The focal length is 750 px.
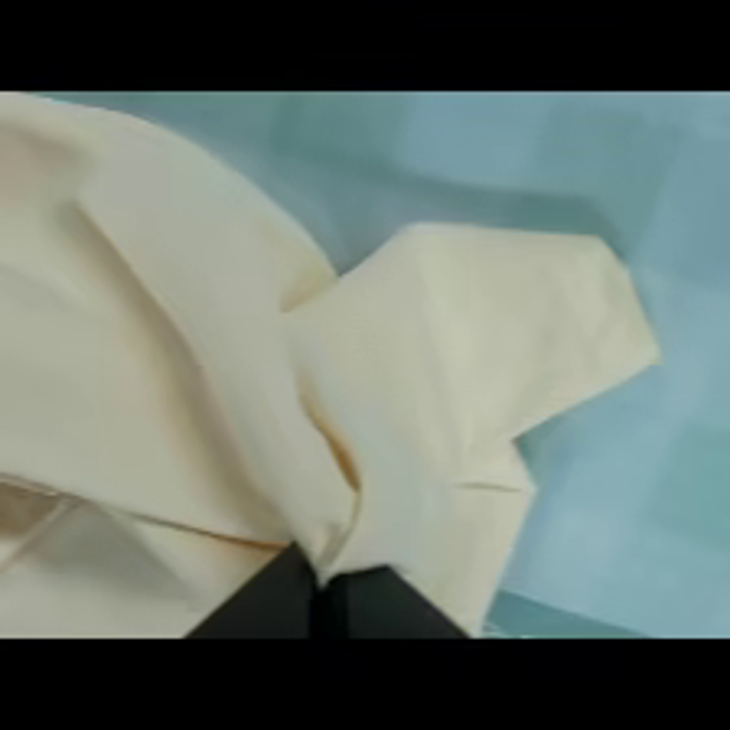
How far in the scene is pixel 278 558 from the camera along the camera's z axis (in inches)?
6.80

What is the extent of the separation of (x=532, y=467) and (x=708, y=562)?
0.240ft

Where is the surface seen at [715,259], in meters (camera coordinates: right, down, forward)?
(0.122, -0.045, 0.230)

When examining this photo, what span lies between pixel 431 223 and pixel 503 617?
0.488 feet

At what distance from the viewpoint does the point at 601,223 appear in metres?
0.229

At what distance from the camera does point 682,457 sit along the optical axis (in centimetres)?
25.3

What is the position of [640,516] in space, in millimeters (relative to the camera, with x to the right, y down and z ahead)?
(113, 39, 262)

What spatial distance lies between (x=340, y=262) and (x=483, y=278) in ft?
0.151

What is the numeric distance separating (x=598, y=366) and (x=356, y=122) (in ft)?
0.349

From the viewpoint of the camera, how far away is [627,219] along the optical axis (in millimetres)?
228

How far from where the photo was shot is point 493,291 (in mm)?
226

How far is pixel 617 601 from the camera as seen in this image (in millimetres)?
276

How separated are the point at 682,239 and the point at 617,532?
4.04 inches

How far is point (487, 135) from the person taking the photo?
0.734ft

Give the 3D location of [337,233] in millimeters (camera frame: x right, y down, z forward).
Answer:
(6, -55, 238)

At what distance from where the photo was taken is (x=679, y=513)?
260 mm

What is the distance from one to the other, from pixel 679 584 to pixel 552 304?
120 mm

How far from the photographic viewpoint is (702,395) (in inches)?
9.64
